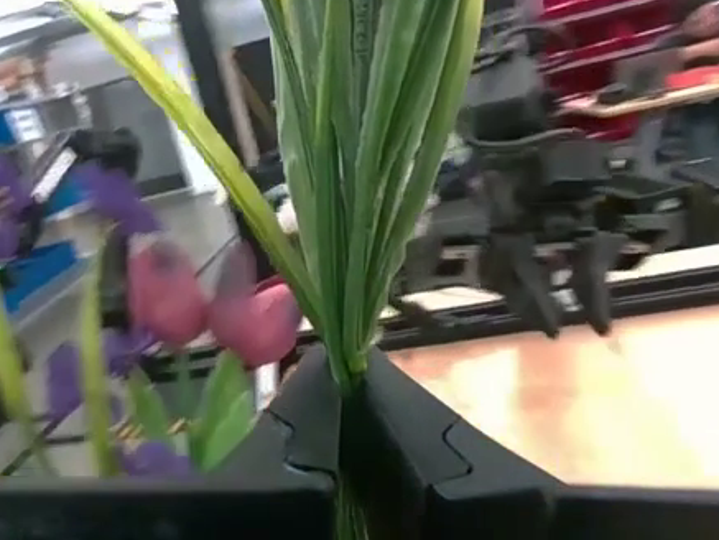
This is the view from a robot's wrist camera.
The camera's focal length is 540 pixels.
Where along the depth axis is pixel (344, 157), counting from the camera? Answer in centimetres. Roughly is fine. Digits only.

9

Depth to pixel (464, 507), please. Answer in centimetres. Roughly is fine. Digits only.

5

Which is at a greater distance from the camera, pixel (642, 20) or pixel (616, 107)?

pixel (642, 20)

Compute the depth difference, pixel (673, 20) minus pixel (528, 277). Answer in centimetres. Roughly is fine. Digits only.

310

If I'm looking through this camera, how far away is pixel (487, 134)? Answer in centimetres. Roughly is fine. Digits only.

45

